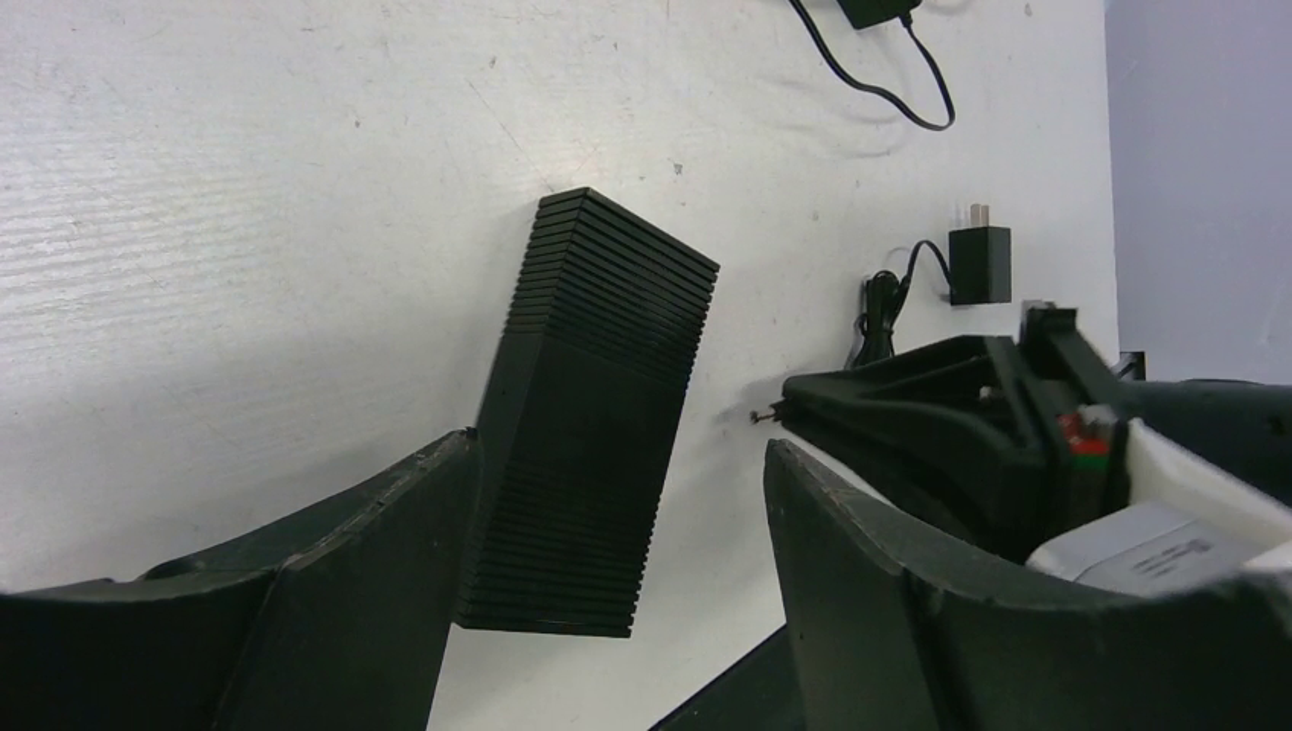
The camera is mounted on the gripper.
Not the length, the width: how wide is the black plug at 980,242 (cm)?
Around 3.9 cm across.

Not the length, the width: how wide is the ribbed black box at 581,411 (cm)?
Around 6.7 cm across.

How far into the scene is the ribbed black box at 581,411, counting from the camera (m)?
Around 0.212 m.

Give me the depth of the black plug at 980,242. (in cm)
Its depth is about 40.5 cm.

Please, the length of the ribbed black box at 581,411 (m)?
Around 0.137 m long.

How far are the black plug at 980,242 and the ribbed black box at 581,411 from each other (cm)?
Looks like 31.4 cm.

